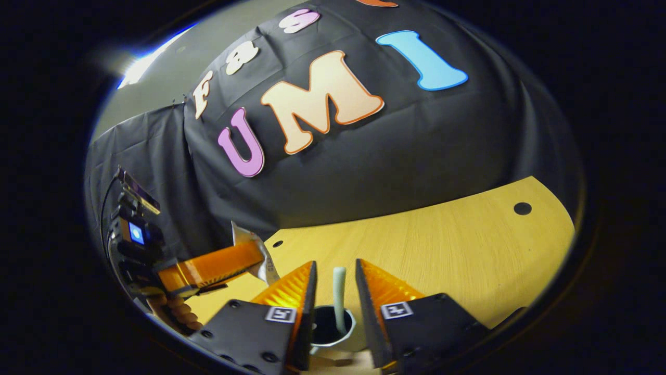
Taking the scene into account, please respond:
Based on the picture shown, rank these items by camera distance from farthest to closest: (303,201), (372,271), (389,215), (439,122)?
(303,201) → (389,215) → (439,122) → (372,271)

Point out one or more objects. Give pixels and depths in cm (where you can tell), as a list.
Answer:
- cup (333, 328)
- yellow wooden desktop (442, 244): 27.8 cm
- toothbrush (339, 297)

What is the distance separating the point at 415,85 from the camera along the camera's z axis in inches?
12.82

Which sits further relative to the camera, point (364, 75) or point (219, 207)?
point (219, 207)

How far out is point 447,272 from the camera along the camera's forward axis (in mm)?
206

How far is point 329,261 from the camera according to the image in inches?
16.15

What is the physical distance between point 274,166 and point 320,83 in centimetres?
39.0

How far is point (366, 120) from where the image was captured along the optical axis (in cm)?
43.2

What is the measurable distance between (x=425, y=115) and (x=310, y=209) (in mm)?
547

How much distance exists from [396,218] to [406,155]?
213mm

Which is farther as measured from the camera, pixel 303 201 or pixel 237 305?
pixel 303 201

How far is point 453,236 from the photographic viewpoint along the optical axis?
0.917 feet

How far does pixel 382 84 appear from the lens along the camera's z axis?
1.198ft

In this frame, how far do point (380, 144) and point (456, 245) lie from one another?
352mm

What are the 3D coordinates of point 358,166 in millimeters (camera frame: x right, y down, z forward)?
(78, -87, 503)

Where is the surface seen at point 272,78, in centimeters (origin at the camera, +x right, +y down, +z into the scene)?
(-22.9, -48.4, 46.7)

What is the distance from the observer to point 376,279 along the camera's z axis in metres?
0.097

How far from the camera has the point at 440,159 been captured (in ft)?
1.271
